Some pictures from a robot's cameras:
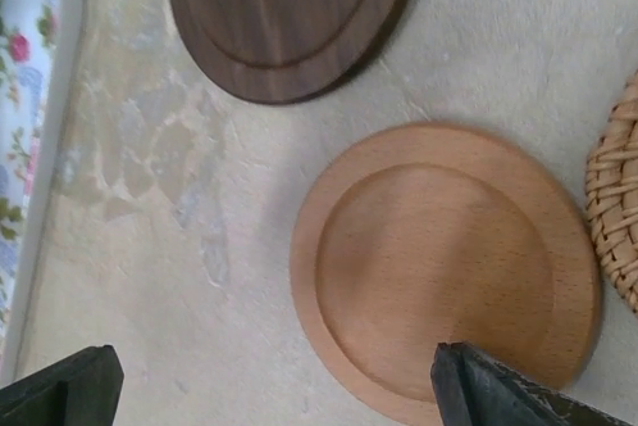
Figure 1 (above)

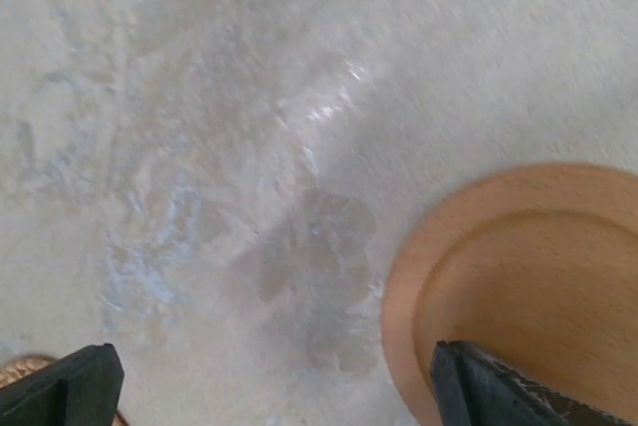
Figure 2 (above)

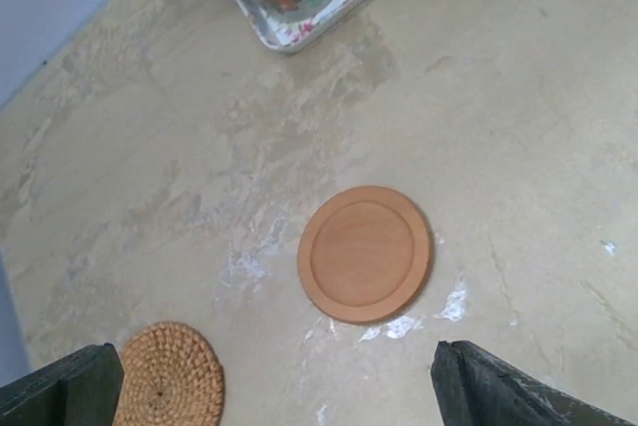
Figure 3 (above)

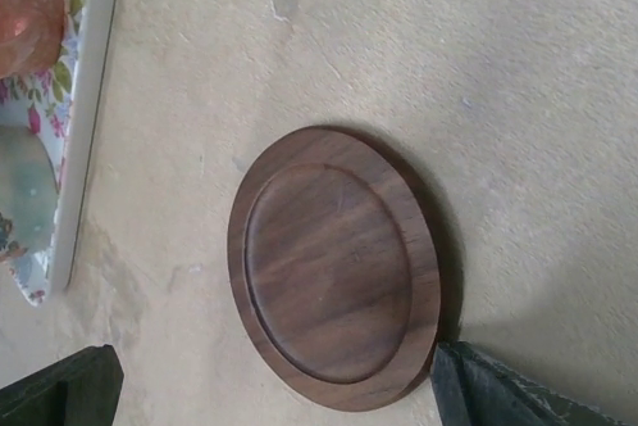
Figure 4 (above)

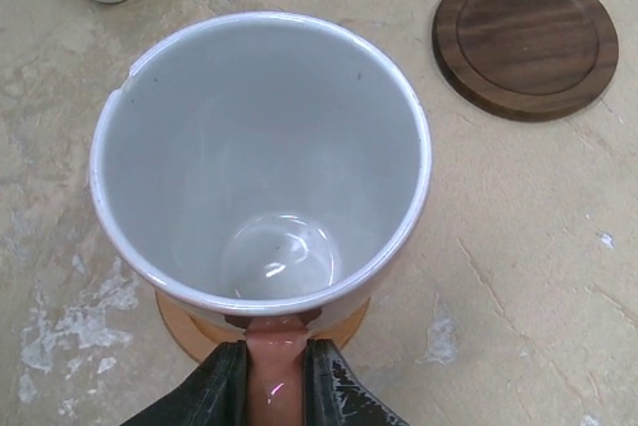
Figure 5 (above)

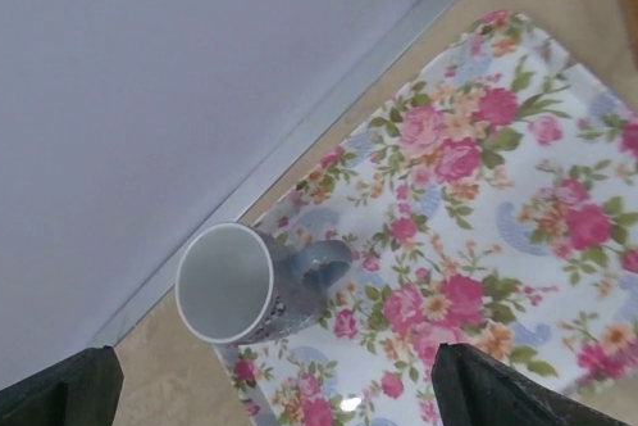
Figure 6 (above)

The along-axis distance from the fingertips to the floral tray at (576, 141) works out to 0.182 m.
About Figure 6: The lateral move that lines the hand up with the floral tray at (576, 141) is 0.163 m right.
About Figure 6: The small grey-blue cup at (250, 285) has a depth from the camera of 0.314 m.
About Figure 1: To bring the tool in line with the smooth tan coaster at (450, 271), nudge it right.
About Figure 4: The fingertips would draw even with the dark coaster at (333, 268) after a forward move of 0.032 m.
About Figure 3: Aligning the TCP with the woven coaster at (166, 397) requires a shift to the left.
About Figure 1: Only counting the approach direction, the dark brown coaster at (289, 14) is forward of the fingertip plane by 0.083 m.
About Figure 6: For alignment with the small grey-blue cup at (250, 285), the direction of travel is left.
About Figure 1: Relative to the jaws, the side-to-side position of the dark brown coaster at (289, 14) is 0.002 m right.
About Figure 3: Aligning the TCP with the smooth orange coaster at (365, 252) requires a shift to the right.
